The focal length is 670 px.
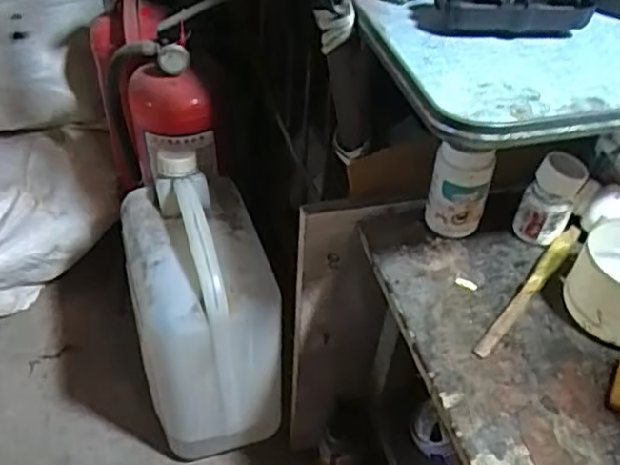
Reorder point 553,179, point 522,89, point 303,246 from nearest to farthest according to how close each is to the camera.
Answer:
1. point 522,89
2. point 553,179
3. point 303,246

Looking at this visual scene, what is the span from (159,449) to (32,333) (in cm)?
28.4

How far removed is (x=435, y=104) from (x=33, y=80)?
0.754 meters

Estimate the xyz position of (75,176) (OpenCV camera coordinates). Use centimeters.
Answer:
(-34.9, -8.3, 99.6)

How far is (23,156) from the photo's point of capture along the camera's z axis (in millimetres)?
1011

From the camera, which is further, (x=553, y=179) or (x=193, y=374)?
(x=193, y=374)

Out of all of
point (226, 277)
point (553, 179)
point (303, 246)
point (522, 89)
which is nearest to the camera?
point (522, 89)

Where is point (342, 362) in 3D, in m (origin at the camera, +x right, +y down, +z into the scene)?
(0.036, 0.145, 0.751)

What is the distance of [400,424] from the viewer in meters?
0.794

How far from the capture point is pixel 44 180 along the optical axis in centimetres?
99.7

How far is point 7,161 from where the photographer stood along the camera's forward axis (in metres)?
1.008

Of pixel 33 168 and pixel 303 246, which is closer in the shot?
pixel 303 246

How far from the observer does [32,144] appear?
1.019 m

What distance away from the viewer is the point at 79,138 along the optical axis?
41.17 inches

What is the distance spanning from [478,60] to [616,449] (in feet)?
0.951

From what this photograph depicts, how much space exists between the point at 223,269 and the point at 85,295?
392mm

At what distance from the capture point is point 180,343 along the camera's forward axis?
0.710m

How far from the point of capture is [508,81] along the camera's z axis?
457 millimetres

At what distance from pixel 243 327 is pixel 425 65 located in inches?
14.00

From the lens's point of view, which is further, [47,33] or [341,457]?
[47,33]

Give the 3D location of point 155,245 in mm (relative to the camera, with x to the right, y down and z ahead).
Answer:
(-168, 14, 732)

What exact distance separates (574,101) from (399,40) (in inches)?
5.19

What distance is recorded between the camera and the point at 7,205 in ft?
3.221
